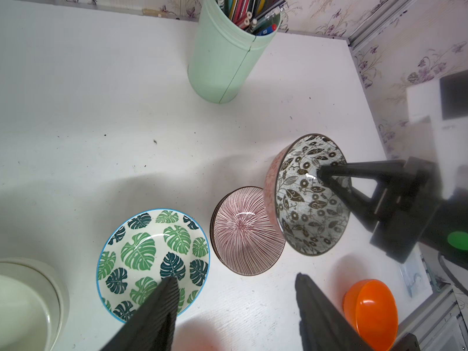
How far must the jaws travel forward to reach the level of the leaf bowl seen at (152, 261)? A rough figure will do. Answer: about 13 cm
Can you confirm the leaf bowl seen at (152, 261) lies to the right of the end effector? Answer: nope
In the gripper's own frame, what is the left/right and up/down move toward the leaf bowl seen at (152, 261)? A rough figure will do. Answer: left by 12 cm and down by 13 cm
